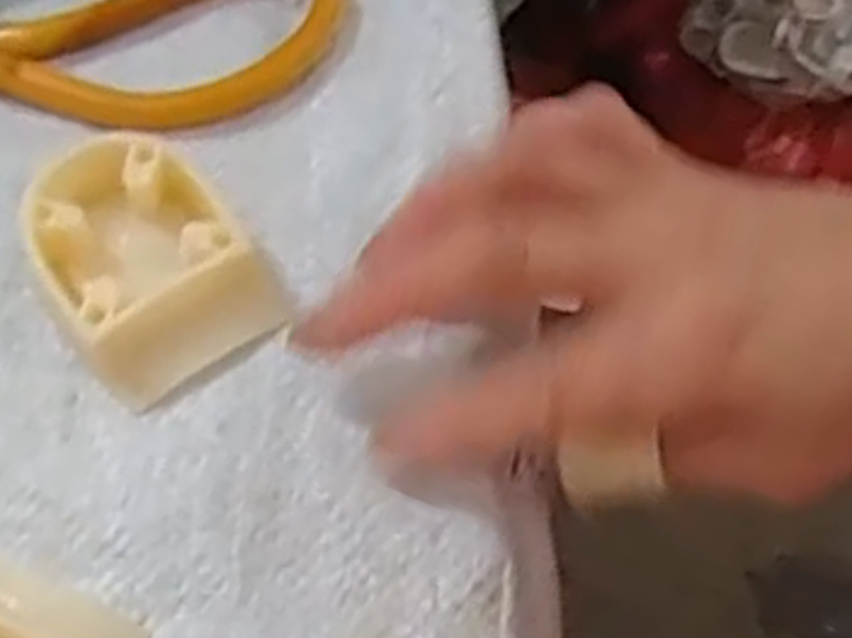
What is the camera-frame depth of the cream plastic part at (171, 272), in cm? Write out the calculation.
Edge pixels: (75, 148), (213, 369)
Real size across the line of sight ≈ 6.2 cm
Apparent size = √((213 − 75)² + (369 − 148)²) = 261 px
Focal length ≈ 1350 px
Distance from the camera = focal length × real size / apparent size = 1350 × 6.2 / 261 = 32.1 cm
